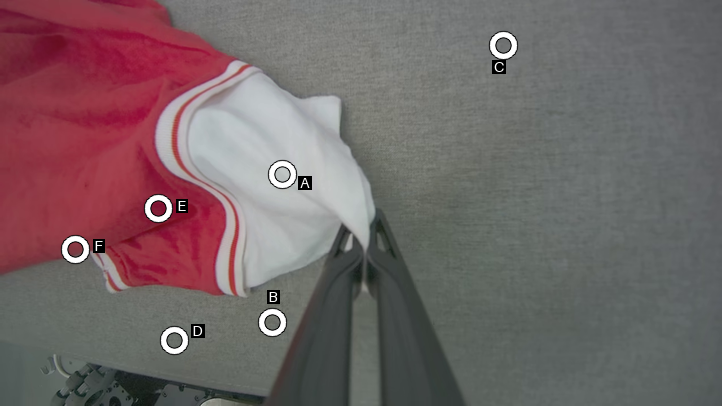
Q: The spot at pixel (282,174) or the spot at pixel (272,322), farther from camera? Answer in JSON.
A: {"estimate": "spot at pixel (272,322)"}
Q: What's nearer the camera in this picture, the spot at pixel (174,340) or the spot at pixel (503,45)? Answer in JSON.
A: {"estimate": "spot at pixel (503,45)"}
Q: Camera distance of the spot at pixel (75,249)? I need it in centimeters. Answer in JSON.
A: {"estimate_cm": 16.8}
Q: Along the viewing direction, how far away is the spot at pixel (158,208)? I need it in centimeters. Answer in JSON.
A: {"estimate_cm": 14.8}
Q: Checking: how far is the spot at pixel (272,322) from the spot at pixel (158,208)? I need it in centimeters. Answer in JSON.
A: {"estimate_cm": 9.0}
